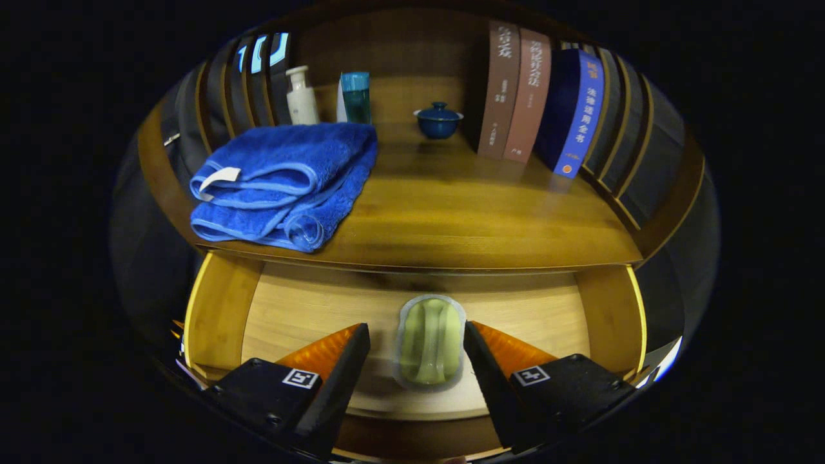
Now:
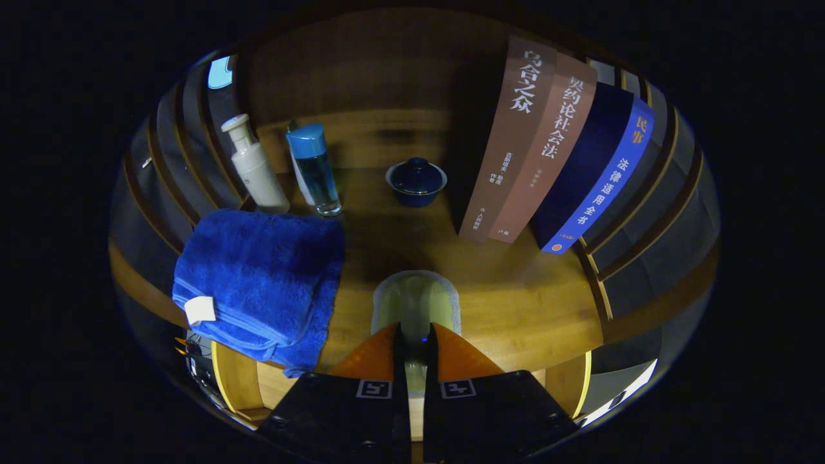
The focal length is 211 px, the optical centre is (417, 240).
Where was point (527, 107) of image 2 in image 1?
[509, 54]
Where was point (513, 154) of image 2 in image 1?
[508, 81]
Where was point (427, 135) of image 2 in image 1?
[445, 96]
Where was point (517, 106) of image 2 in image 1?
[502, 54]
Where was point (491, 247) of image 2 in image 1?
[509, 166]
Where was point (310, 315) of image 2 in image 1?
[341, 183]
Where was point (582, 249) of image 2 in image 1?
[590, 176]
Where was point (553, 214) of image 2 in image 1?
[555, 140]
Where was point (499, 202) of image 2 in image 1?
[507, 118]
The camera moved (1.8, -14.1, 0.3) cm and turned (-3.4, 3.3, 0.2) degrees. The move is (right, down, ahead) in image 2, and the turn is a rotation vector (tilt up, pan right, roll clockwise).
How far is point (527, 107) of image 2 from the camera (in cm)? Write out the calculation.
In image 1: (509, 54)
Lens distortion: too large to triangulate
Depth by eye ≈ 10.8 cm
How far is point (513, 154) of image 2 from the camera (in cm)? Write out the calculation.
In image 1: (508, 81)
Lens distortion: too large to triangulate
Depth by eye ≈ 14.8 cm
